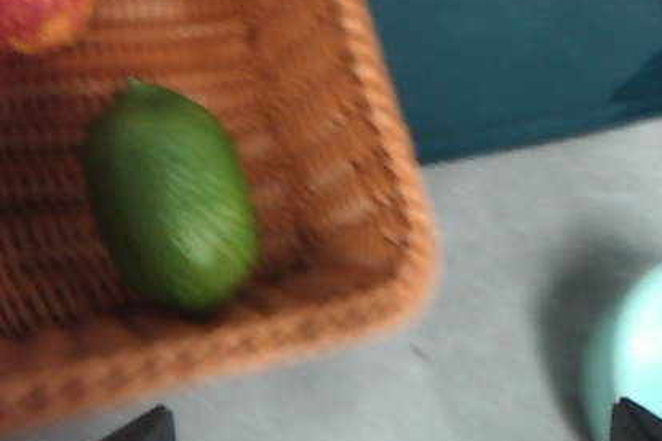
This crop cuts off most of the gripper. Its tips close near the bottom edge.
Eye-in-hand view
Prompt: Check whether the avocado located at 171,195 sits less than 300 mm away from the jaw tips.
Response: yes

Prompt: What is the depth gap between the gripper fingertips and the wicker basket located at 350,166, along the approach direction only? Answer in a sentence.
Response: For the fingertips to be even with the wicker basket located at 350,166, the arm must advance 180 mm.

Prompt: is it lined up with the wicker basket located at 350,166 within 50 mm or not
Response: yes

